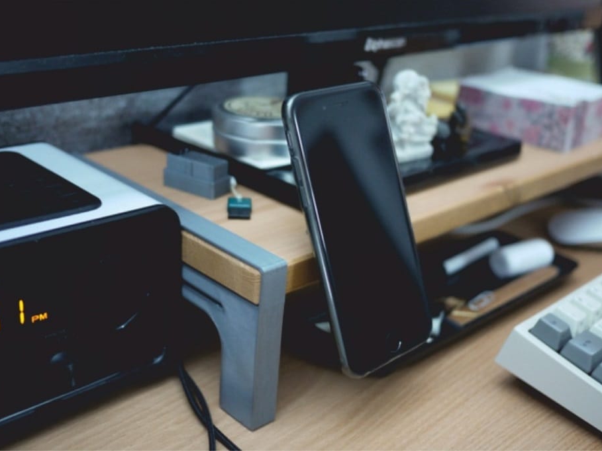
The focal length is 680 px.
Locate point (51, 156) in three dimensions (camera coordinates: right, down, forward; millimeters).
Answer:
(-191, -53, 526)

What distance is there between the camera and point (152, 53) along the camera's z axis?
48 cm

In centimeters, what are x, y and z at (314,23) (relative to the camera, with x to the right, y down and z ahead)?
(1, -17, 58)

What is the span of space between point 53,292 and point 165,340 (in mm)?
102

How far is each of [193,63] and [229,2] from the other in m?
0.06

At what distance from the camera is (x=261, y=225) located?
1.60 ft

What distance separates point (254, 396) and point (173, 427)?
6 cm

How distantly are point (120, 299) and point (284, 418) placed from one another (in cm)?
14

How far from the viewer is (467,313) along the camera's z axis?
1.98 feet

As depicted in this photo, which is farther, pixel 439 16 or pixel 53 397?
pixel 439 16

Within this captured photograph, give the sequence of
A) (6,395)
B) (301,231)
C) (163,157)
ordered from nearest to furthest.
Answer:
(6,395), (301,231), (163,157)

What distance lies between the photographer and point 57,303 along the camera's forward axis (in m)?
0.41

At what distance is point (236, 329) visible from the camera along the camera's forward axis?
0.44m

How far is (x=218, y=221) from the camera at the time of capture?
0.49 m

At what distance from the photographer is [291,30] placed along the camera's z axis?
565mm

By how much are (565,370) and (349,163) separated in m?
0.21

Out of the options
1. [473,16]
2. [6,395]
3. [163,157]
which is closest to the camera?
[6,395]

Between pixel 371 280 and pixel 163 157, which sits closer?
pixel 371 280

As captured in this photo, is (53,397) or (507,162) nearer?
(53,397)

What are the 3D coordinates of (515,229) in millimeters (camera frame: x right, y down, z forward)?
(263, 4, 831)

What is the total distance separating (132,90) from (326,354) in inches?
9.6

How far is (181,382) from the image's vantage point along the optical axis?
498 millimetres

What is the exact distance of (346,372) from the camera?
43 cm
